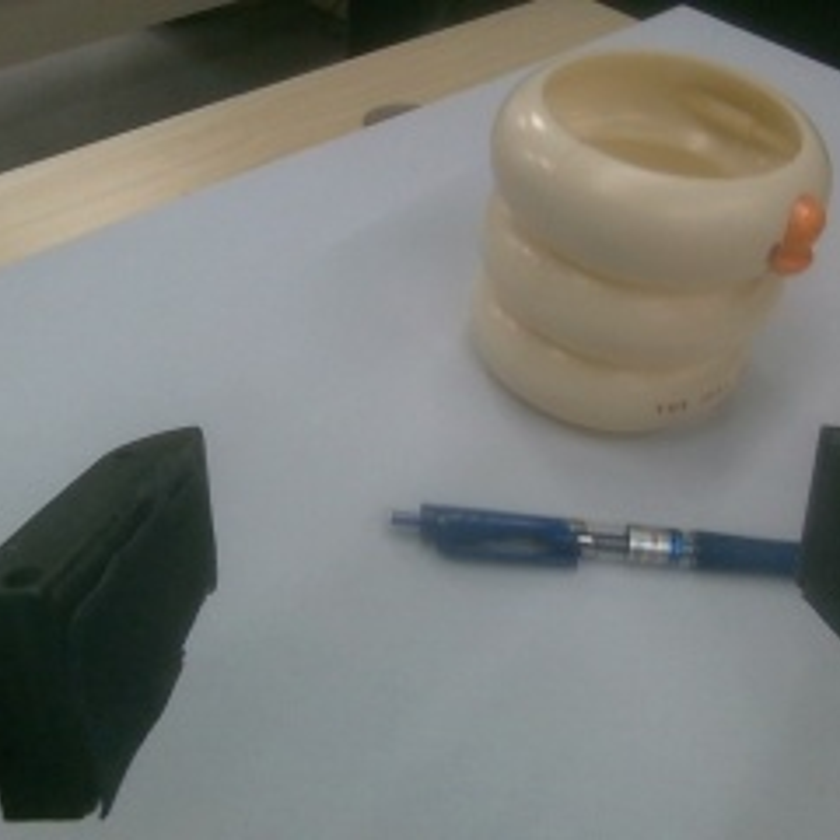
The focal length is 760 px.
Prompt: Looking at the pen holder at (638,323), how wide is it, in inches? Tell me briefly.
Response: From the image, the width of the pen holder at (638,323) is estimated at 3.8 in.

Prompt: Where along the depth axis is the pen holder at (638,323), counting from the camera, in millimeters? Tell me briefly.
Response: In camera coordinates, the pen holder at (638,323) has a depth of 226 mm.

